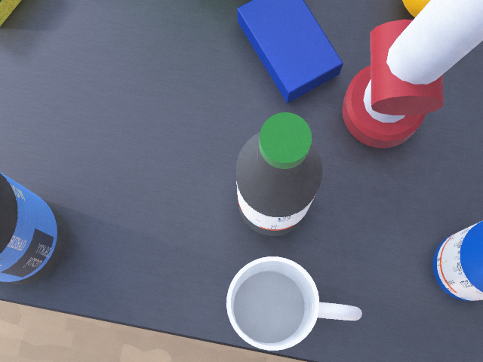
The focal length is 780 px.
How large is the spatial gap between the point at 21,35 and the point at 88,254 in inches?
8.21

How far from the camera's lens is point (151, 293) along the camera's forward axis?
0.664 metres

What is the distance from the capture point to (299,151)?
449 mm

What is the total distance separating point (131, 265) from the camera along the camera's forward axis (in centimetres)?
66.8

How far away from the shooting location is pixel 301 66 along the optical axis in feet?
2.188

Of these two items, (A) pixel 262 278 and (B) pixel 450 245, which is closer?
(B) pixel 450 245

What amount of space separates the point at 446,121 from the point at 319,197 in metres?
0.131

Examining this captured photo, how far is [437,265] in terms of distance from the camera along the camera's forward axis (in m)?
0.650

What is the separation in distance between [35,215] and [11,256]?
0.131ft

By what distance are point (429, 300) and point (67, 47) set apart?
1.269 ft

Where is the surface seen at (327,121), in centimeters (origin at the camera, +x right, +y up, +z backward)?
(7.5, 5.2, -69.0)

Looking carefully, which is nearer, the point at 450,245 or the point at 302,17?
the point at 450,245

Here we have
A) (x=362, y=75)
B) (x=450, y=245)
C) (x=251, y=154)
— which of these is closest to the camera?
(x=251, y=154)

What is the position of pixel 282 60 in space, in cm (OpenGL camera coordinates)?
(3.5, 10.2, -66.8)

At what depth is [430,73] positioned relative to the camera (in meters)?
0.527

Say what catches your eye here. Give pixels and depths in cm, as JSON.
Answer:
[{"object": "box", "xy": [290, 44], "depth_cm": 67.1}]

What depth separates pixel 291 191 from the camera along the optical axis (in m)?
0.514

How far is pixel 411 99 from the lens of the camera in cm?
55.8
